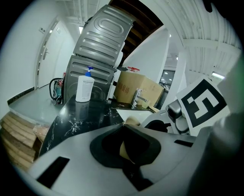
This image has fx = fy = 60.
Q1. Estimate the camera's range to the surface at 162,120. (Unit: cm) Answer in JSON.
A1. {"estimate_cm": 10.9}

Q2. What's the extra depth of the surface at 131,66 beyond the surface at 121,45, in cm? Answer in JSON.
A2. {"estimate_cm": 126.4}

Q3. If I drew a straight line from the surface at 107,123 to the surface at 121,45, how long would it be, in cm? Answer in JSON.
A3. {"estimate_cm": 79.3}

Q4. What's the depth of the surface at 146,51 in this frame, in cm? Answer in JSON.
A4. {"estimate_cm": 130.1}

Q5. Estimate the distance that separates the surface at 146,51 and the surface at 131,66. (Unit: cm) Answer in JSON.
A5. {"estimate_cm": 66.8}

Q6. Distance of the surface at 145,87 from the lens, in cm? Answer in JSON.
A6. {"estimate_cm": 61.9}

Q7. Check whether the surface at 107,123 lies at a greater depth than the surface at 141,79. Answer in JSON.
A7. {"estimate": false}

